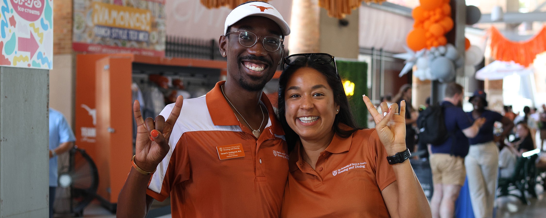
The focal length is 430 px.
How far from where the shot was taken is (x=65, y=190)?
5766 millimetres

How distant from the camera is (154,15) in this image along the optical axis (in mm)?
8094

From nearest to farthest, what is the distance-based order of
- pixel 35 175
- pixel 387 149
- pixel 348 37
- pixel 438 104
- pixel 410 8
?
pixel 387 149, pixel 35 175, pixel 438 104, pixel 348 37, pixel 410 8

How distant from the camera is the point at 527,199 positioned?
24.5 ft

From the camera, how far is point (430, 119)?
16.6 ft

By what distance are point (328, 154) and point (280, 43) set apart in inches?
22.6

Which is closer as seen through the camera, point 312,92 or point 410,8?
point 312,92

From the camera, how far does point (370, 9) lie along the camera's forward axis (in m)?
13.6

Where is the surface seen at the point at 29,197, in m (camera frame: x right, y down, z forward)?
(-1.26, 0.46, 2.21)

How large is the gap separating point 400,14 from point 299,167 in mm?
14068

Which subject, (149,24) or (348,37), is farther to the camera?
(348,37)

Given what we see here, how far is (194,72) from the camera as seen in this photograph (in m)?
7.32

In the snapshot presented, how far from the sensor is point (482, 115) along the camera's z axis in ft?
17.9

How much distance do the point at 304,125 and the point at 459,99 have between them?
3716 mm

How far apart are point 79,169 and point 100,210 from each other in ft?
2.40

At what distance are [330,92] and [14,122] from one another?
156cm

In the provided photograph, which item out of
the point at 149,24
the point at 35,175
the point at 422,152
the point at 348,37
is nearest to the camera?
the point at 35,175

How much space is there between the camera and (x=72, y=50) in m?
6.92

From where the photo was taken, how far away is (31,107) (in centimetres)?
217

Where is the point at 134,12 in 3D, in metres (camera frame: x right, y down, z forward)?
(-2.48, -1.72, 7.65)

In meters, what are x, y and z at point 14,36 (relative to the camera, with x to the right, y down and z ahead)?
(-1.24, -0.35, 2.06)

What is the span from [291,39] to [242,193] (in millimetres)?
7636

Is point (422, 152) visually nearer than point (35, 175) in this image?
No
